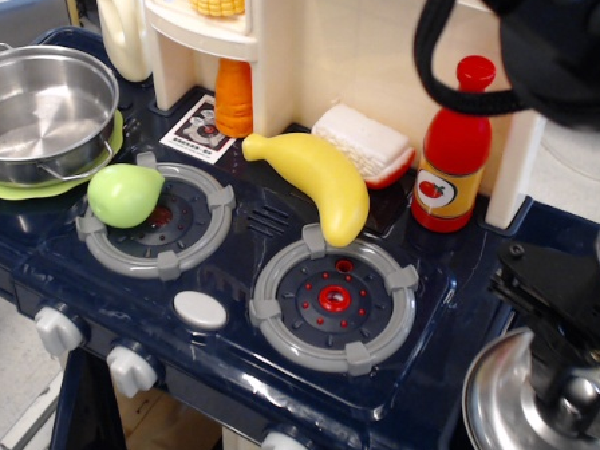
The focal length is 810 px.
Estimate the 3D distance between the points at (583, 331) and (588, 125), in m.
0.183
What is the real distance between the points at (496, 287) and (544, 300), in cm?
2.1
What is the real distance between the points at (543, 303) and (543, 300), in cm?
0.1
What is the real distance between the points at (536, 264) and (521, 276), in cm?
0.8
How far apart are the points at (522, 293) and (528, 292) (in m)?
0.002
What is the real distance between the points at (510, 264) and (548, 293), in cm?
1.8
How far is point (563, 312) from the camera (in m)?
0.313
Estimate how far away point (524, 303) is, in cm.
33.7
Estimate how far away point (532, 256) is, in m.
0.326
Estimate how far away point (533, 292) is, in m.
0.336
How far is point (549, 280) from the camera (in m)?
0.319
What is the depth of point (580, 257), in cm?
32.5
